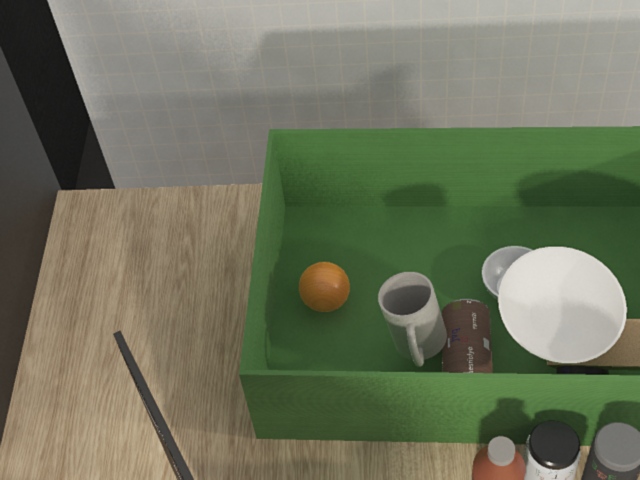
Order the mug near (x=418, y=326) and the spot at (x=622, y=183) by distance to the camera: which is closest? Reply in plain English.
That's the mug near (x=418, y=326).

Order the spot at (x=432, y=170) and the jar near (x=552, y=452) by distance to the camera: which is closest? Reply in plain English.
That's the jar near (x=552, y=452).

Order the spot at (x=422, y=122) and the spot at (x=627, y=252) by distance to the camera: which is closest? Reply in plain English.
That's the spot at (x=627, y=252).

